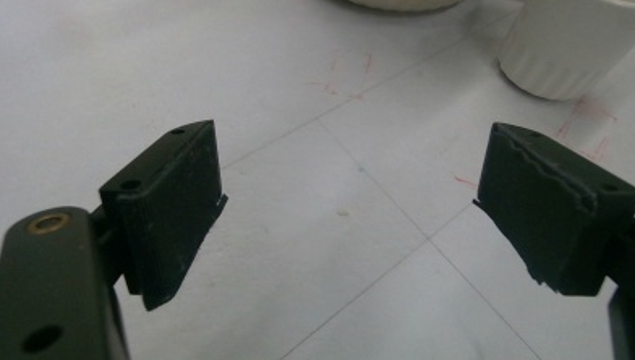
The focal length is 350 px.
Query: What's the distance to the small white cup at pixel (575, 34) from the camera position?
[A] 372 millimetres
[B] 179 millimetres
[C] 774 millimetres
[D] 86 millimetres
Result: B
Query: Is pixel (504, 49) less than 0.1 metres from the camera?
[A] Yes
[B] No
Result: B
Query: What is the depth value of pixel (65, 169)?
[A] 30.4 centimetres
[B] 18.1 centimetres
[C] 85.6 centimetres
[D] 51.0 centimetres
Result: B
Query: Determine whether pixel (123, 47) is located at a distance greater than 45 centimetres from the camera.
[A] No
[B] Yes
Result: A
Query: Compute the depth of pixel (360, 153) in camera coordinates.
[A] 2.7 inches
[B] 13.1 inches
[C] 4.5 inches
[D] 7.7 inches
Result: D
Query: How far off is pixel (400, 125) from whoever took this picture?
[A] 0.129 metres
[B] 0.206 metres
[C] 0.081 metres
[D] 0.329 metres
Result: B
